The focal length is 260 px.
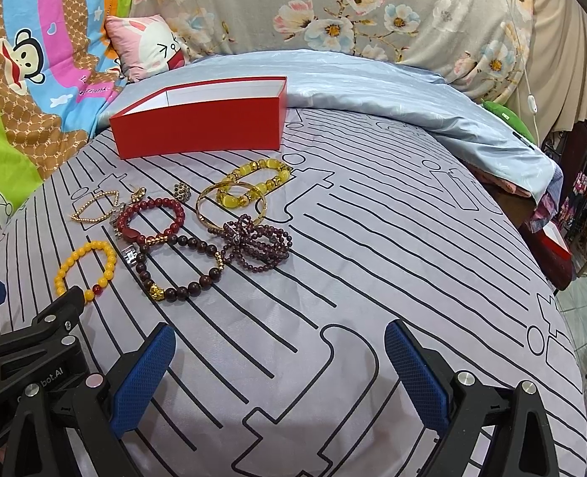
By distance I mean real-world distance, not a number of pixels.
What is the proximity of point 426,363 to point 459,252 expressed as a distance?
14.5cm

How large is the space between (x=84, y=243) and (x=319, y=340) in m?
0.21

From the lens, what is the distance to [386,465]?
0.08 metres

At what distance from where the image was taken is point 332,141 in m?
0.32

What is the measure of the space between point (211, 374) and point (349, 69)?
997mm

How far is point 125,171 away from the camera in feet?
0.88

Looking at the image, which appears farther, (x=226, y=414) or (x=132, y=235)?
(x=132, y=235)

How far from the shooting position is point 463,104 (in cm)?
70.8

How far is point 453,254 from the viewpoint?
0.18 m

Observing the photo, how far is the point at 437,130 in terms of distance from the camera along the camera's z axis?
44.0 centimetres

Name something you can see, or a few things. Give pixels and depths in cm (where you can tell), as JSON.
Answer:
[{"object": "plain gold bangle", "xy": [231, 206]}, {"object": "gold charm", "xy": [156, 292], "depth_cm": 14.5}, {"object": "translucent yellow stone bracelet", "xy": [256, 180]}]

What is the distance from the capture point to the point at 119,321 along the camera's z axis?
0.429 ft

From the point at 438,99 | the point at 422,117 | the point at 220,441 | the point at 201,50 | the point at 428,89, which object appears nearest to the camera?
the point at 220,441

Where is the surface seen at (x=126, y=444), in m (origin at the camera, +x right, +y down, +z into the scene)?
(-0.081, 0.100, 0.076)

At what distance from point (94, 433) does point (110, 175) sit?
0.32 metres

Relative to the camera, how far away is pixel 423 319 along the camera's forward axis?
141mm

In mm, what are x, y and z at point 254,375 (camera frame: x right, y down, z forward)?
(-19, 68, 117)

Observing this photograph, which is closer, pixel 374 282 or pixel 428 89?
pixel 374 282
